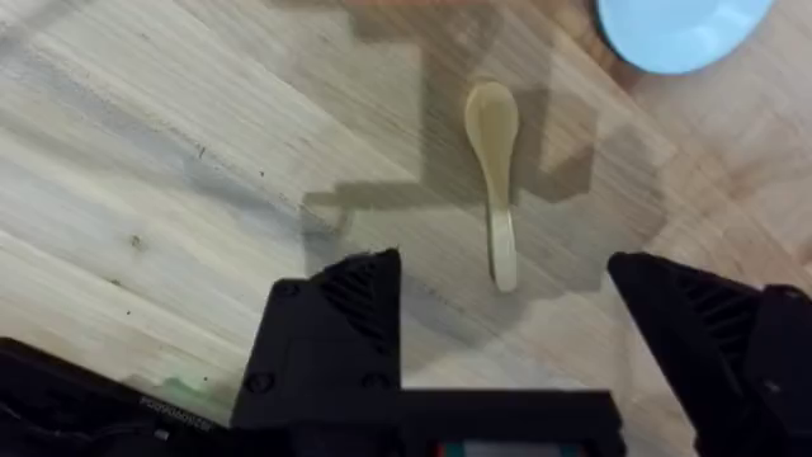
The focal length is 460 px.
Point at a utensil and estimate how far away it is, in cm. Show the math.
Pixel: (495, 179)
Endpoints: (491, 80), (491, 276)
Span in pixels = 276 - 80 = 196 px
Physical span ≈ 10.3 cm
Depth = focal length * physical span / span in pixels = 460 * 10.3 / 196 = 24.2 cm
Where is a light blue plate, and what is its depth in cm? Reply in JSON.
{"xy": [679, 19], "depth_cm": 20.2}
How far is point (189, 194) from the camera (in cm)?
22.1
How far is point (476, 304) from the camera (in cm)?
26.3
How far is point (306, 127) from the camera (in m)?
0.212
